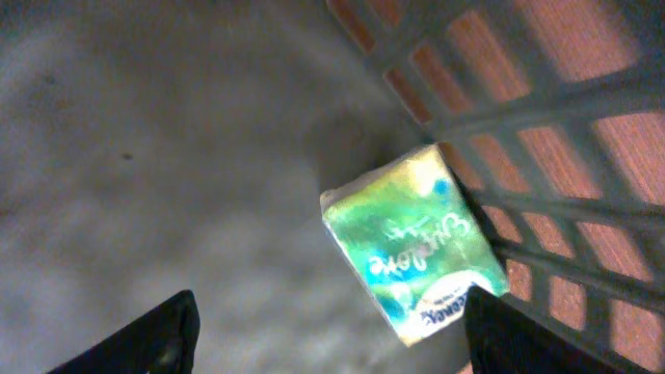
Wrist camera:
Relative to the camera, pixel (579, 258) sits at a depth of 4.4 in.
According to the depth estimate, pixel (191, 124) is 5.5 in from the camera.
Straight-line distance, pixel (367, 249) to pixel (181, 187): 3.2 in.
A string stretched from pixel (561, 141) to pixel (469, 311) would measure 2.0 in.
